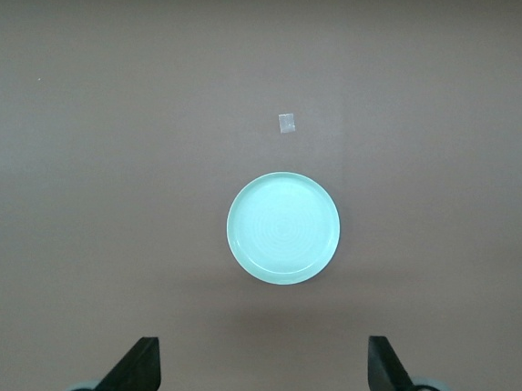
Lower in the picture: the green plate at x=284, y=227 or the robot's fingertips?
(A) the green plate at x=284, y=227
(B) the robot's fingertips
(B) the robot's fingertips

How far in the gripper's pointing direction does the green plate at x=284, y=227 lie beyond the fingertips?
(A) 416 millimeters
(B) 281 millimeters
(A) 416 millimeters

